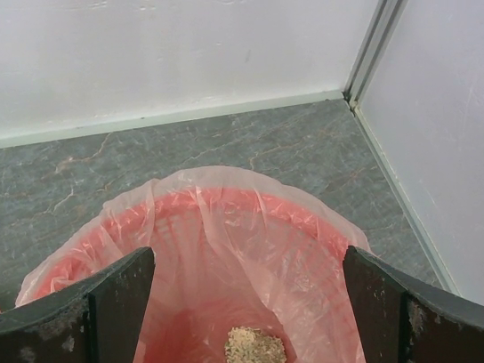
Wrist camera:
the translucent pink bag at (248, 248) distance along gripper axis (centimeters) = 7.3
